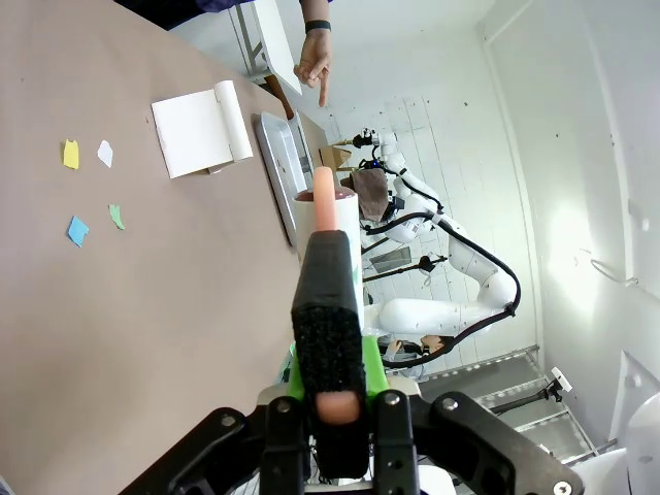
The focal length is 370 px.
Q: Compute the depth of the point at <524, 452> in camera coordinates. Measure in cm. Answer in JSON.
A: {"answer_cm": 8.0}
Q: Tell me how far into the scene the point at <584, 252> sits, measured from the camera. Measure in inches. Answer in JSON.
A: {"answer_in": 104.1}
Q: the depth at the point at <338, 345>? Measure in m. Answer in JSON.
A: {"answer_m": 0.100}
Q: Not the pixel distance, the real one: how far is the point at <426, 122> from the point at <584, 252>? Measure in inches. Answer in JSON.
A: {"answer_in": 88.5}
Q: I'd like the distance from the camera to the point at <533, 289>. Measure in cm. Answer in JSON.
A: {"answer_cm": 399.8}
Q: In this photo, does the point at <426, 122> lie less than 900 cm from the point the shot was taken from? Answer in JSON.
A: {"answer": true}
